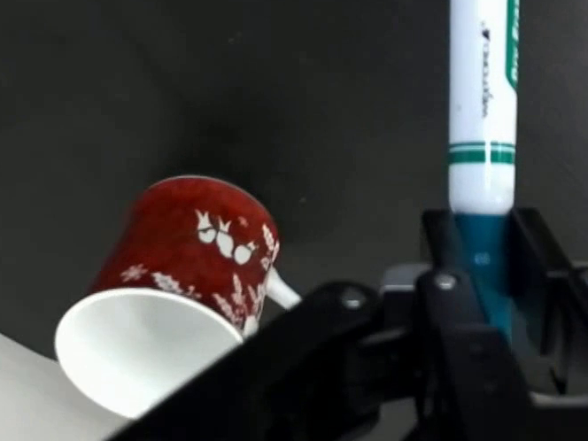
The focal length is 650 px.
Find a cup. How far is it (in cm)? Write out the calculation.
Pixel: (184, 321)
Endpoints: (60, 364), (268, 211)
Size in pixels = √((268 − 60)² + (364 − 211)²) = 258 px
True size ≈ 12.6 cm
Depth = focal length × true size / size in pixels = 650 × 12.6 / 258 = 31.7 cm
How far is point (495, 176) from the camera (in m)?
0.166
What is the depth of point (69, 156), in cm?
35.3
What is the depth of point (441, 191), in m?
0.361
